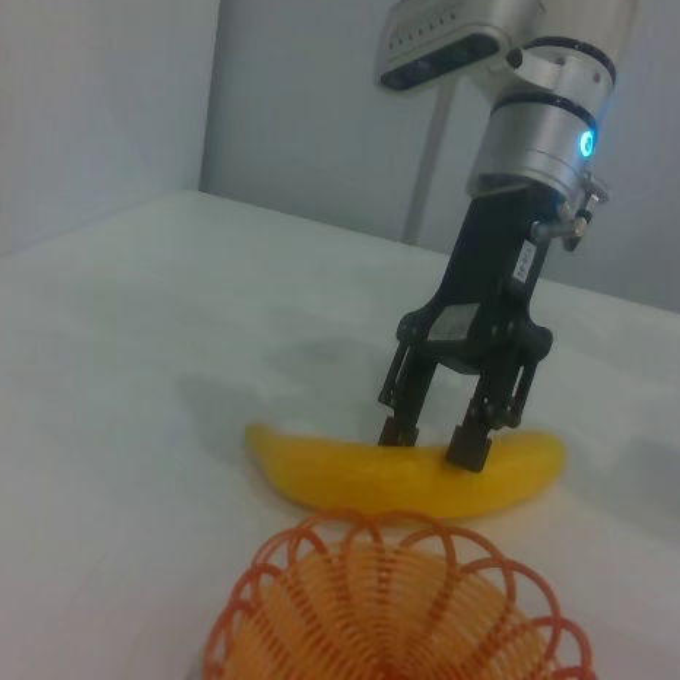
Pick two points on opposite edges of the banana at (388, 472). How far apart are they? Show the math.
Physical size ~ 16.3 cm
Edge pixels: (262, 469), (557, 477)
Size in the image = sqrt((557 - 262)**2 + (477 - 469)**2) = 295 px
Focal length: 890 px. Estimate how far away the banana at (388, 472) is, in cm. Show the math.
Distance from the camera = focal length * physical size / size in the image = 890 * 16.3 / 295 = 49.2 cm
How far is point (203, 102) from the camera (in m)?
0.933
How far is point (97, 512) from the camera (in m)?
0.425
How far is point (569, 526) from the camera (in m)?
0.473
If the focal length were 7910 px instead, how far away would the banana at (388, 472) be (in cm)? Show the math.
Distance from the camera = focal length * physical size / size in the image = 7910 * 16.3 / 295 = 437.1 cm
